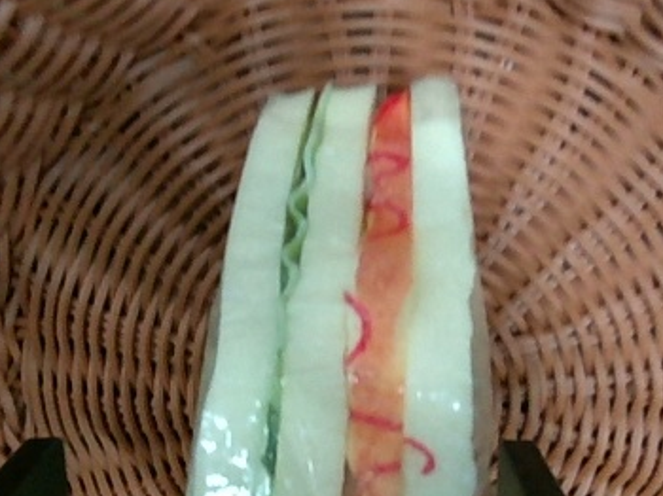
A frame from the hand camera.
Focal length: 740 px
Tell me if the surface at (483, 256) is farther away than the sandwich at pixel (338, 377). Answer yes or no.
Yes
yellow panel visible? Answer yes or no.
No
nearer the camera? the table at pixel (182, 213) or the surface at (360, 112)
Not visible
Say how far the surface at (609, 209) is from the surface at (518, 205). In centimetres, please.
2.3
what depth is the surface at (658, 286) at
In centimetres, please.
19.3
